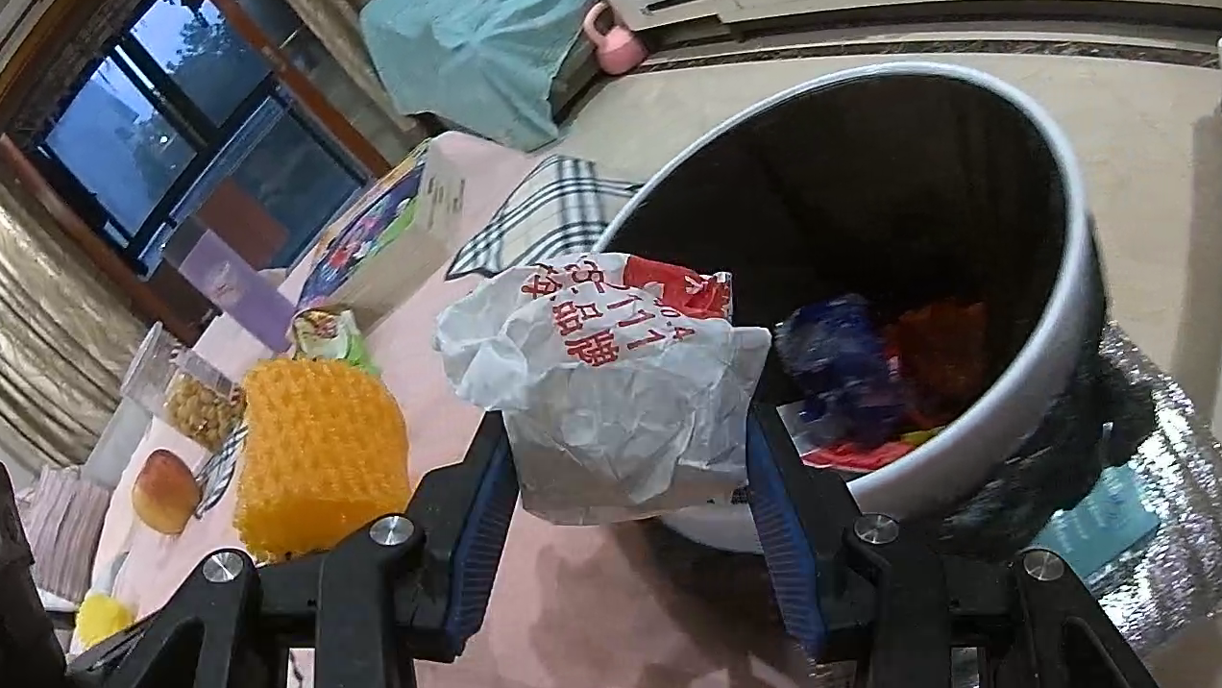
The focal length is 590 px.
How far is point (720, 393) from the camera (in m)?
0.102
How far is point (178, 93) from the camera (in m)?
2.914
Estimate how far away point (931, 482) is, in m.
0.113
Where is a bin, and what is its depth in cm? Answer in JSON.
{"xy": [1067, 317], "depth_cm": 11.1}
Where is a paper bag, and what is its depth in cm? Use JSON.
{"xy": [616, 384], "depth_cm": 9.6}
